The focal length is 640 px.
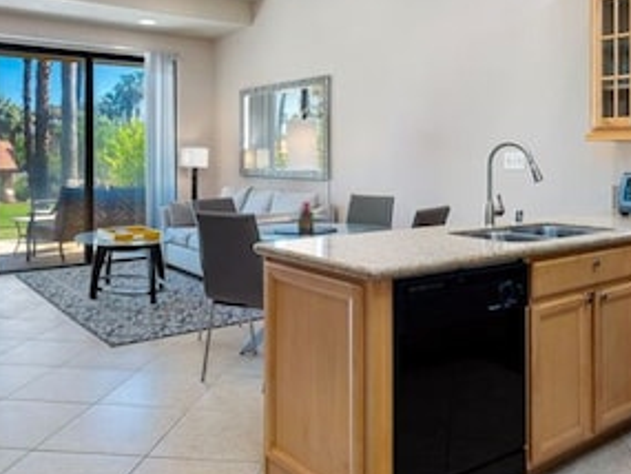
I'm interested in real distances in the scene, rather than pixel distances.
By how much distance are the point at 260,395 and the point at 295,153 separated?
3.40m

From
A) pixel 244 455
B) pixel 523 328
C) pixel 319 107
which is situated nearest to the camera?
pixel 523 328

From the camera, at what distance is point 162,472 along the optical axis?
261cm

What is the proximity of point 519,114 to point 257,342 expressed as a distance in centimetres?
225

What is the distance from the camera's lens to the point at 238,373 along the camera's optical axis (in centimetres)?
371

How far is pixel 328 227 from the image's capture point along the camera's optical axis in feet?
15.7

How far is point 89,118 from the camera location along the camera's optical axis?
23.9ft

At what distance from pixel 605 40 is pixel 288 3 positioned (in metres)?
3.89

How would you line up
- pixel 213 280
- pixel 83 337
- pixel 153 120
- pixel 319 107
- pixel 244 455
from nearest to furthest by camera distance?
pixel 244 455
pixel 213 280
pixel 83 337
pixel 319 107
pixel 153 120

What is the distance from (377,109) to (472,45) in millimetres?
1151

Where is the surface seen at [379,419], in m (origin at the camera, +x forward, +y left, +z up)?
(1.94, -0.19, -0.52)

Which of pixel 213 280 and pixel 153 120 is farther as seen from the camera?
pixel 153 120

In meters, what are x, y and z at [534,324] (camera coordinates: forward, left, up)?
(2.27, -0.77, -0.30)

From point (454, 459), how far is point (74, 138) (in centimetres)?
623

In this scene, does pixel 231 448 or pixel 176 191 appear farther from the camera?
pixel 176 191

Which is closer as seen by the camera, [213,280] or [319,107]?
[213,280]

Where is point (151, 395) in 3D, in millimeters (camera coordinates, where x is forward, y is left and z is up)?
(3385, 812, -772)

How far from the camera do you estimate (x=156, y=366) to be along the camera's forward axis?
12.5 feet

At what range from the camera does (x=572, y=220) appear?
3287 mm

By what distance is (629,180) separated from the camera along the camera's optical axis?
3288 mm

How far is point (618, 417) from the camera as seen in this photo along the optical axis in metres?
2.67

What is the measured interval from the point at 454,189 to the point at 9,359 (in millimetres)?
3079

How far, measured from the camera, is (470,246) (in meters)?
2.25
